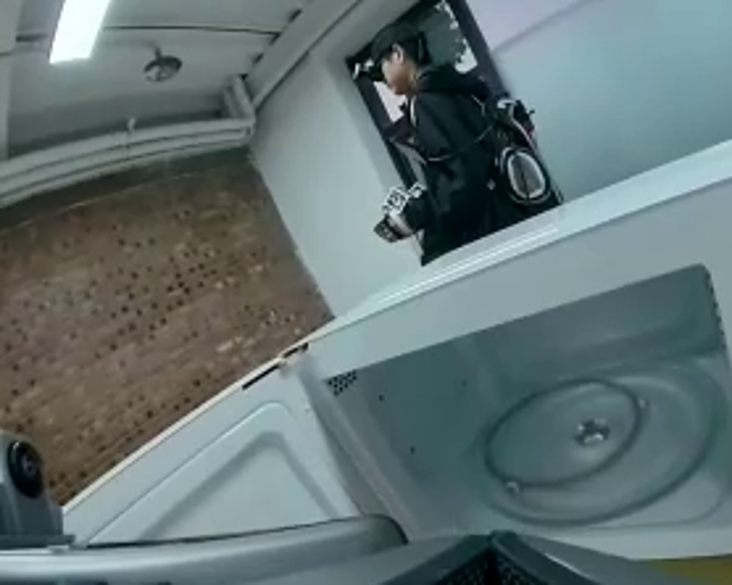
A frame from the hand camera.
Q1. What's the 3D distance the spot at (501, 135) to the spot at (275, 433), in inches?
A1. 41.9in.

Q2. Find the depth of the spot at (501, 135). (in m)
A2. 1.082m.

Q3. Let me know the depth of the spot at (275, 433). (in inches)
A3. 11.7in.

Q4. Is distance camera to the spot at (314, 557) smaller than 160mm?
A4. Yes.

